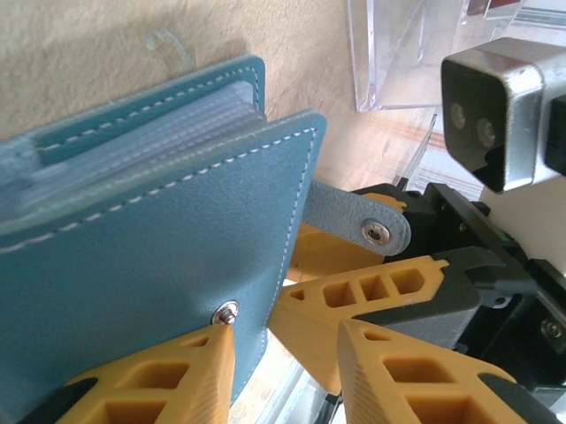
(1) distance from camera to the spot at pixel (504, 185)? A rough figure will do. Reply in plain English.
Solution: The range from the camera to the spot at pixel (504, 185) is 11 centimetres.
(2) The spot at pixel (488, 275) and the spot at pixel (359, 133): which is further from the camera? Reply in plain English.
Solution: In terms of distance to the camera, between the spot at pixel (488, 275) and the spot at pixel (359, 133) the larger belongs to the spot at pixel (359, 133).
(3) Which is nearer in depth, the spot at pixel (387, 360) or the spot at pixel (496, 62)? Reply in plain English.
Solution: Of the spot at pixel (387, 360) and the spot at pixel (496, 62), the shallower in depth is the spot at pixel (387, 360).
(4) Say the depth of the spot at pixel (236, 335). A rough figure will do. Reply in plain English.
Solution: In camera coordinates, the spot at pixel (236, 335) has a depth of 11 centimetres.
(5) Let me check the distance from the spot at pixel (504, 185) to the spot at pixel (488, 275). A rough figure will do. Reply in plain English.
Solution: The 3D distance between the spot at pixel (504, 185) and the spot at pixel (488, 275) comes to 3 centimetres.
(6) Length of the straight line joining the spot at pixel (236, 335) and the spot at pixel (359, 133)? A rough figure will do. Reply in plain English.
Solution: Measured in 3D, the distance from the spot at pixel (236, 335) to the spot at pixel (359, 133) is 15 centimetres.
